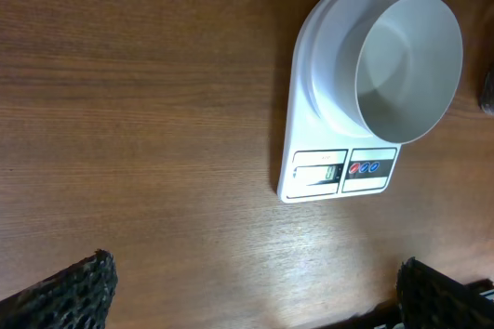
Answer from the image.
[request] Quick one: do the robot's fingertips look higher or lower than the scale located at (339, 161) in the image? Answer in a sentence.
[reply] In the image, the robot's fingertips appear lower than the scale located at (339, 161).
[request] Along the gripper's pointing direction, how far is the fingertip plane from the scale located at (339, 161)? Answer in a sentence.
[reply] In the pointing direction, the distance still to close between the jaws and the scale located at (339, 161) is 0.230 metres.
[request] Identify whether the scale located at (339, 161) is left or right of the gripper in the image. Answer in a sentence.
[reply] The side of the gripper that the scale located at (339, 161) is on is the right.
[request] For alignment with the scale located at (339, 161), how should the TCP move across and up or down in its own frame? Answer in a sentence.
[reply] To line the gripper up with the scale located at (339, 161) in its own frame, it should move 0.085 metres right and 0.067 metres down.
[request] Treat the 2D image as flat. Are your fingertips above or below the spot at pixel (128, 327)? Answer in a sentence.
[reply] In the 2D image, the fingertips are above the spot at pixel (128, 327).
